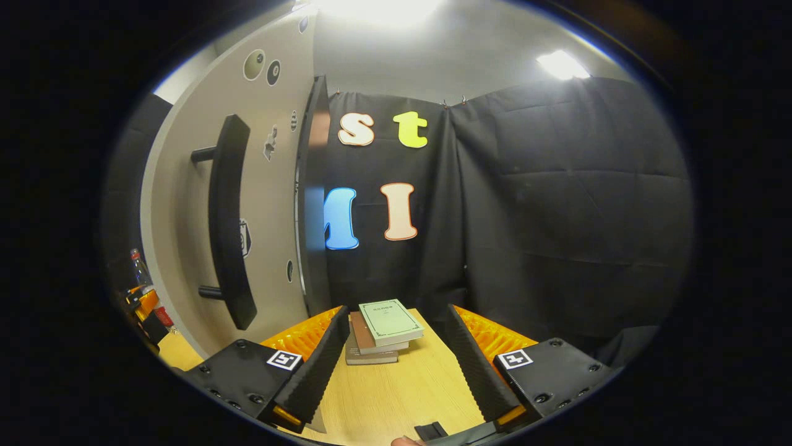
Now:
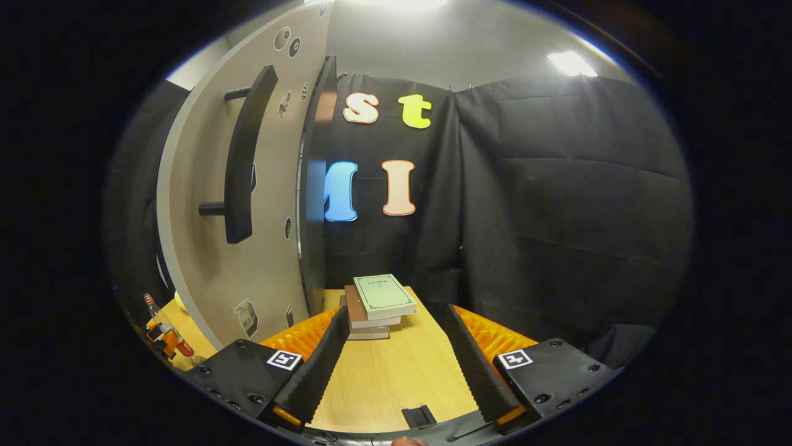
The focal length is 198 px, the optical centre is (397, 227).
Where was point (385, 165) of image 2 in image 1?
[384, 189]
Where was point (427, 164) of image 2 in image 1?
[427, 185]
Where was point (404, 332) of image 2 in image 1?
[413, 355]
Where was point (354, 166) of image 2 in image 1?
[352, 192]
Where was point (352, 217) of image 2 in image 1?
[354, 244]
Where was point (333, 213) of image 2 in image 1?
[335, 241]
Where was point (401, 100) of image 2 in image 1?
[396, 119]
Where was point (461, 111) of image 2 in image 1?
[458, 127]
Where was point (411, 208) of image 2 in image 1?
[412, 232]
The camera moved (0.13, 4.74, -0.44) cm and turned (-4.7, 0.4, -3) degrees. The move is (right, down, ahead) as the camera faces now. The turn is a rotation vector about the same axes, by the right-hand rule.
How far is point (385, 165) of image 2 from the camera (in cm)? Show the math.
Match in image 1: (384, 189)
Lens distortion: too large to triangulate
Estimated depth ≈ 85.9 cm
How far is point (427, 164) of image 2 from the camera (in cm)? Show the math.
Match in image 1: (427, 185)
Lens distortion: too large to triangulate
Estimated depth ≈ 94.1 cm
